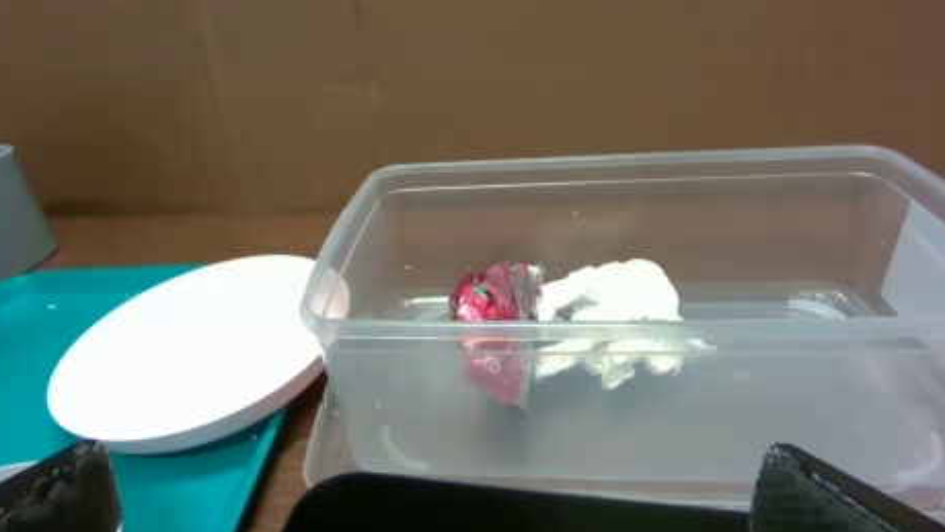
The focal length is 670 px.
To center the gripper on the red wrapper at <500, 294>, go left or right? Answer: Right
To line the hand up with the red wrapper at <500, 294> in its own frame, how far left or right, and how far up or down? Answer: Right by 3.9 cm; down by 13.1 cm
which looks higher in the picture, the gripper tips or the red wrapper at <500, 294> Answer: The red wrapper at <500, 294>
